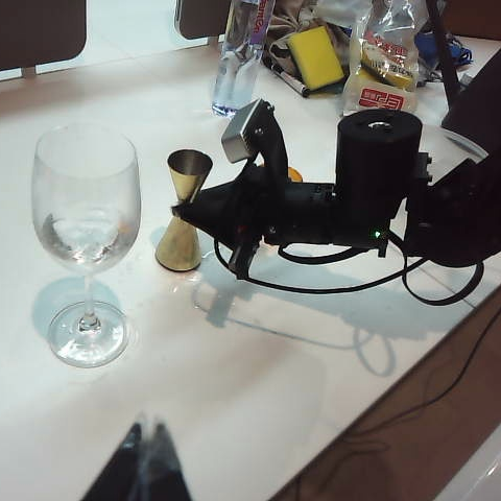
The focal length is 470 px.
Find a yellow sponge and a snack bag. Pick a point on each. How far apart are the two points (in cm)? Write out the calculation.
Yellow sponge: at (311, 47), depth ≈ 86.6 cm
Snack bag: at (383, 78), depth ≈ 80.2 cm
Gap in the image plane ≈ 13.2 cm
Depth gap = 86.6 - 80.2 = 6.4 cm
Distance = √(gap in the image plane² + depth gap²) = √(13.2² + 6.4²) = 14.7 cm
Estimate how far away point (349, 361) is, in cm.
46.5
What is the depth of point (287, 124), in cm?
79.0
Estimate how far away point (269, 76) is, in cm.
91.7
